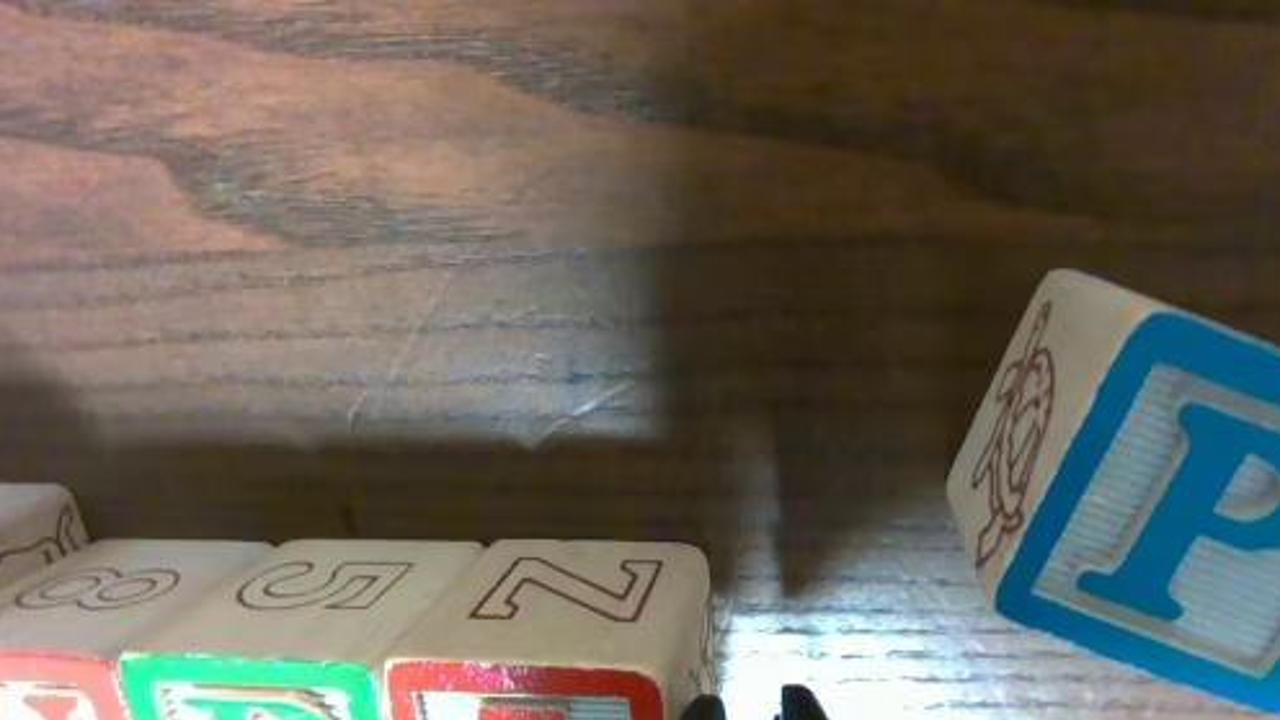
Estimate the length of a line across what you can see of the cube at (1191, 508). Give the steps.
Real size ≈ 2.9 cm
Opposite edges: (1132, 660), (1258, 341)
Size in the image = √((1258 - 1132)² + (660 - 341)²) = 343 px
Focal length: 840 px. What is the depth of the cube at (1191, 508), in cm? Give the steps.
Depth = focal length × real size / size in the image = 840 × 2.9 / 343 = 7.1 cm
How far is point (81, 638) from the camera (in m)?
0.09
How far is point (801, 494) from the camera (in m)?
0.11
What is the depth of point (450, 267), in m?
0.10
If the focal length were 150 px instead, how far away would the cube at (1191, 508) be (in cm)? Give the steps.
Depth = focal length × real size / size in the image = 150 × 2.9 / 343 = 1.3 cm
